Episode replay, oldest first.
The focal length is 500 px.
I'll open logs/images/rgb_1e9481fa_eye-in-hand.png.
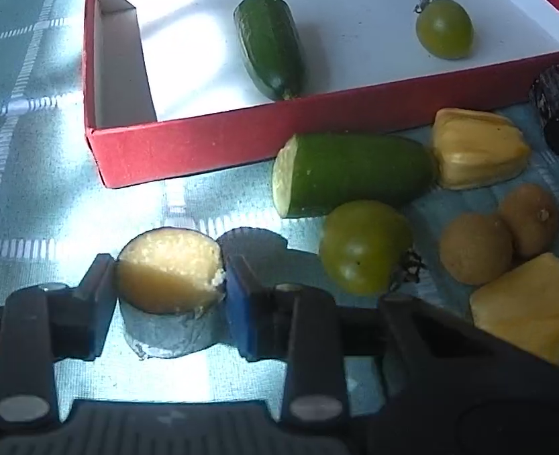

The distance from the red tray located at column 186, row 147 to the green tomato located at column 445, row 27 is 16.5cm.
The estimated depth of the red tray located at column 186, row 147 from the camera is 20.6cm.
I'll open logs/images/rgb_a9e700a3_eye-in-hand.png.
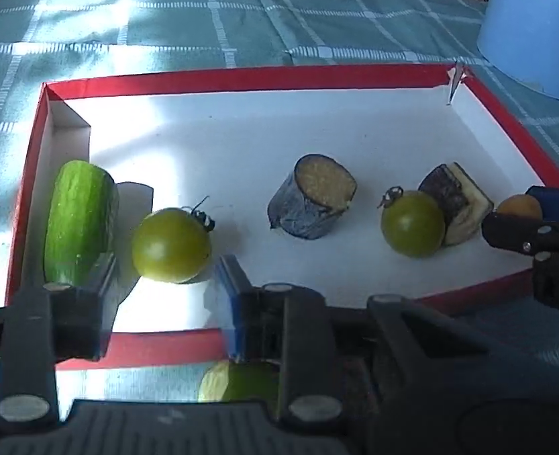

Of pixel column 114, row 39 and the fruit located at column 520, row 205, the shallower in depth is the fruit located at column 520, row 205.
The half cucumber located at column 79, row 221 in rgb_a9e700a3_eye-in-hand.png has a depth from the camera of 21.0cm.
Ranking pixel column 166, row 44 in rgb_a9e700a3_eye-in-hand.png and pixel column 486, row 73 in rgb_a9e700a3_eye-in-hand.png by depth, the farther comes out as pixel column 486, row 73 in rgb_a9e700a3_eye-in-hand.png.
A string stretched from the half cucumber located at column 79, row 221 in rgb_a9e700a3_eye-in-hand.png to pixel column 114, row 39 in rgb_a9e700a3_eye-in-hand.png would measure 25.1cm.
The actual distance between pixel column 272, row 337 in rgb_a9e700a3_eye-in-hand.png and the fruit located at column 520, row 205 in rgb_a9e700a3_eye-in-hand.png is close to 19.6cm.
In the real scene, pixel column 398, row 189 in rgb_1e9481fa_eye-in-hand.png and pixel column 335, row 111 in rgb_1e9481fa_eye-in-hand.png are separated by 4.5cm, point to point.
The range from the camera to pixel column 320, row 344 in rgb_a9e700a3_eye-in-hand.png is 8.6cm.
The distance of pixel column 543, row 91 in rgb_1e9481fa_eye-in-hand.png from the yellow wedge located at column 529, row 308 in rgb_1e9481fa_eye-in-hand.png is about 13.1cm.
